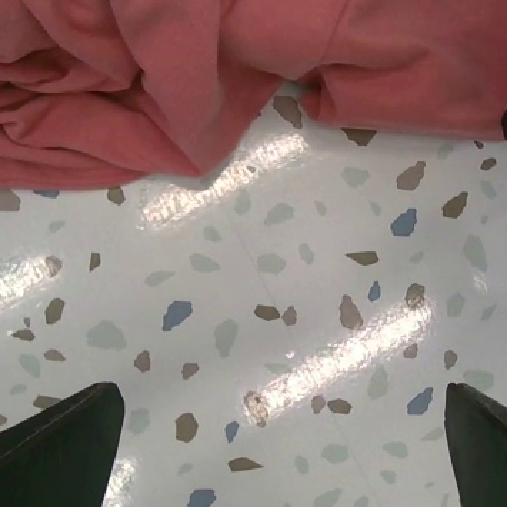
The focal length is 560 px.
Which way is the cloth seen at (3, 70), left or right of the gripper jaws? left
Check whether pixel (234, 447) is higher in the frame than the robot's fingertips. no
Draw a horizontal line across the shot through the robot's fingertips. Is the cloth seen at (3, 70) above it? yes
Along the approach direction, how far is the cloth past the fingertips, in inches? approx. 6 inches
